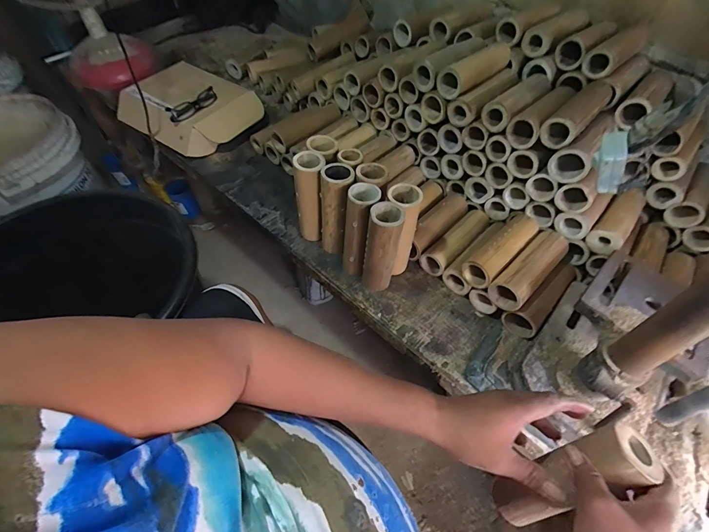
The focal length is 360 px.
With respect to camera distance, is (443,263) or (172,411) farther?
(443,263)

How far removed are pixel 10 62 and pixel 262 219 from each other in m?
1.111

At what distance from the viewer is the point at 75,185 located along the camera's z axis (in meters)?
1.044

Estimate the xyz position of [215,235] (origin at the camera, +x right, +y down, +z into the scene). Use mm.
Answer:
(-555, -122, 1425)

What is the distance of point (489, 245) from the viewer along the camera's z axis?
62.0cm

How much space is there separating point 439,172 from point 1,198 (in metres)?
1.111

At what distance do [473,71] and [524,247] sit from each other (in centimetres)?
32.4

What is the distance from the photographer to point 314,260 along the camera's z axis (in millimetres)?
707

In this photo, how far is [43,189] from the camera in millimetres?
974

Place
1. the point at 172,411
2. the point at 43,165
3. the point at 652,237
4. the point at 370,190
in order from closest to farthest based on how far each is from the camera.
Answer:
the point at 172,411
the point at 370,190
the point at 652,237
the point at 43,165

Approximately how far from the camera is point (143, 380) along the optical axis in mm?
250

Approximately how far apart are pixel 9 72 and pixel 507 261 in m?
1.515

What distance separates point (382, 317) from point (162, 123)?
2.242 feet

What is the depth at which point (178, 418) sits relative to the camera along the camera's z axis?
0.884 feet

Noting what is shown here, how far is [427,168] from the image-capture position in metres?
0.794

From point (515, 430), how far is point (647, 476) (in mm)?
112

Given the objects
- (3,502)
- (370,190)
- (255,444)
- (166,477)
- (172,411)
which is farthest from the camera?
(370,190)

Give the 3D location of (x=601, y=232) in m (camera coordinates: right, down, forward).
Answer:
(0.422, -0.057, 0.611)

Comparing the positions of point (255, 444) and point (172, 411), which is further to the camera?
point (255, 444)

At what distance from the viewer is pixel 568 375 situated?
0.522 metres

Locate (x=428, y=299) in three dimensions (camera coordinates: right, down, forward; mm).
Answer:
(138, 61, 660)

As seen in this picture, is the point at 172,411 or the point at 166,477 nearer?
the point at 166,477

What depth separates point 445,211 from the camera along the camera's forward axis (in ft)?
2.376
